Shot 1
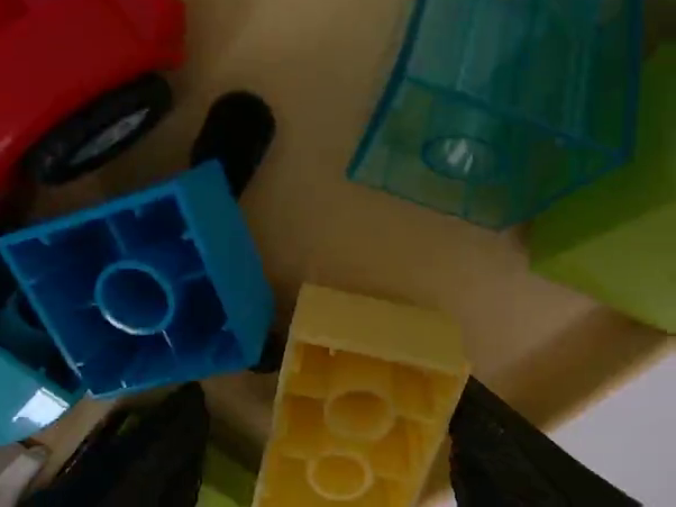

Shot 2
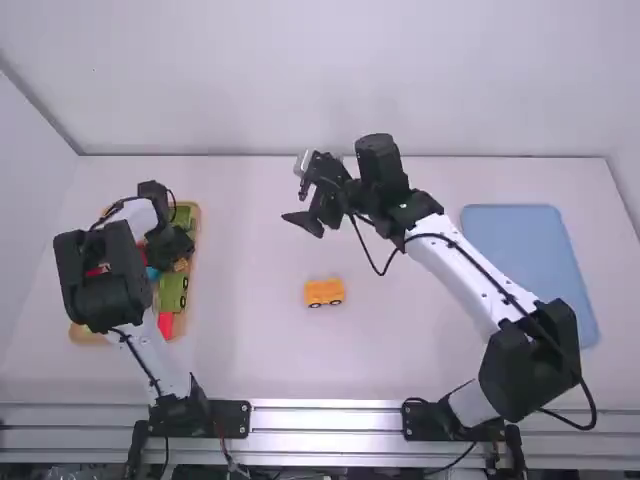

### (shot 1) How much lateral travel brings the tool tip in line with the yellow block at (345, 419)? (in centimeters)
right 0.3cm

